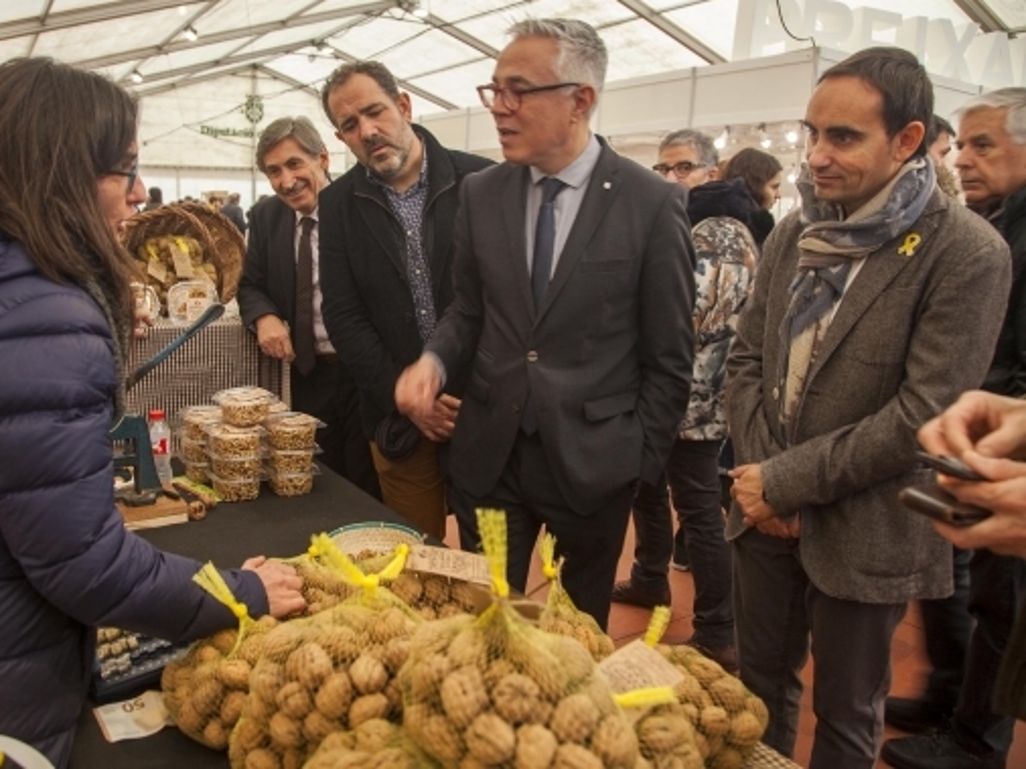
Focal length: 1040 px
the wicker basket at (201, 232) real width	0.35 m
direct distance the man's eyeglasses at (516, 94)–the mesh bag of walnuts at (215, 672)	1.30 m
